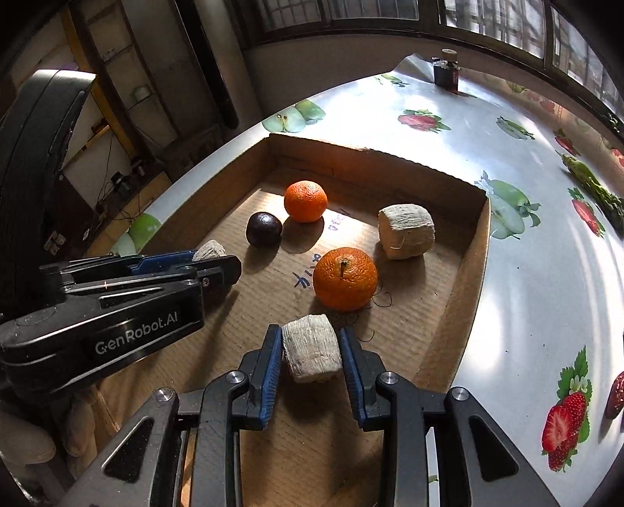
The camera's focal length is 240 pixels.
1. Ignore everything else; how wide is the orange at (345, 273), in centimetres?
3
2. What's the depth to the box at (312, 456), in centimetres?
10
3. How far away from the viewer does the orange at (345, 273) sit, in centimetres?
12
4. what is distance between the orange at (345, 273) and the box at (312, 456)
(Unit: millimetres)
99
